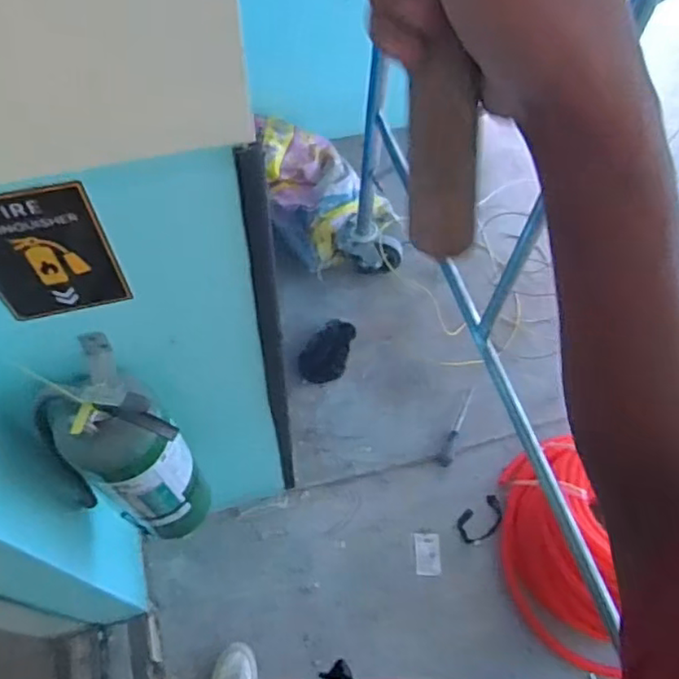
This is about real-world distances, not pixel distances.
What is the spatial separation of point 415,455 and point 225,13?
1.249 metres

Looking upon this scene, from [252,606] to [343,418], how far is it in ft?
1.598

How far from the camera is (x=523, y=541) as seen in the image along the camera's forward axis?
141.5 centimetres

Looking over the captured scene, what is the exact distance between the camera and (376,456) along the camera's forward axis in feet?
5.107

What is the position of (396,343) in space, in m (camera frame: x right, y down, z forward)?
(0.155, 0.010, 1.693)

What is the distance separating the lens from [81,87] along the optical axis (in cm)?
51.5

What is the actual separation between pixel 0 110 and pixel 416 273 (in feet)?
4.228

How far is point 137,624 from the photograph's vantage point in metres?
1.336

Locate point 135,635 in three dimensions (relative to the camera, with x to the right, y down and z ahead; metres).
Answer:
(-0.434, 0.629, 1.330)

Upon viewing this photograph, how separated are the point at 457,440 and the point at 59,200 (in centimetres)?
119.6

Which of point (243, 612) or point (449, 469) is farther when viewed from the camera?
point (449, 469)

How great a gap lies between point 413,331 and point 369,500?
1.562 feet

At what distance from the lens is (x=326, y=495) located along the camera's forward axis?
1517mm

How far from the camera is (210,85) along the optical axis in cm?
51.6

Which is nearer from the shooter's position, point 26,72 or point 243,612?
point 26,72

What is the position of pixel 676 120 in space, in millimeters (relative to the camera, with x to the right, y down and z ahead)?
(1012, -660, 1880)

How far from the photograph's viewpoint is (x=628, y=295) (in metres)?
0.256

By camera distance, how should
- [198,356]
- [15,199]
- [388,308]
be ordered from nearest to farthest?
1. [15,199]
2. [198,356]
3. [388,308]

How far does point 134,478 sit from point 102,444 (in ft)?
0.297

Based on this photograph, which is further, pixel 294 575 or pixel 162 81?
pixel 294 575

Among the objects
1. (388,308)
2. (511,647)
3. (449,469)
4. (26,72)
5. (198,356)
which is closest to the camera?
(26,72)

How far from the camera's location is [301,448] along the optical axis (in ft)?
5.065

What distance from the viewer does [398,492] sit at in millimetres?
1526
